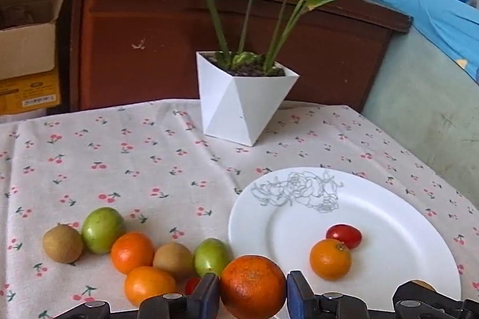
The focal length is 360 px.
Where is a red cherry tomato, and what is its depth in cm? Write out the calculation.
Location: (341, 232)
Endpoints: (329, 227), (361, 242)
Apparent span = sqrt((361 - 329)**2 + (242 - 227)**2) = 35 px
Real span ~ 2.8 cm
Depth = focal length * real span / apparent span = 360 * 2.8 / 35 = 28.8 cm
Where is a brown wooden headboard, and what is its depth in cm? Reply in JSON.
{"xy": [139, 13], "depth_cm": 31.8}
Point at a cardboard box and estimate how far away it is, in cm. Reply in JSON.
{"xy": [15, 60], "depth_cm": 37.3}
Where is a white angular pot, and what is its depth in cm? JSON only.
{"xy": [237, 105], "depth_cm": 34.6}
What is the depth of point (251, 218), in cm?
27.7
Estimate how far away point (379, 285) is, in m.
0.26
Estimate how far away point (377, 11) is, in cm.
42.9
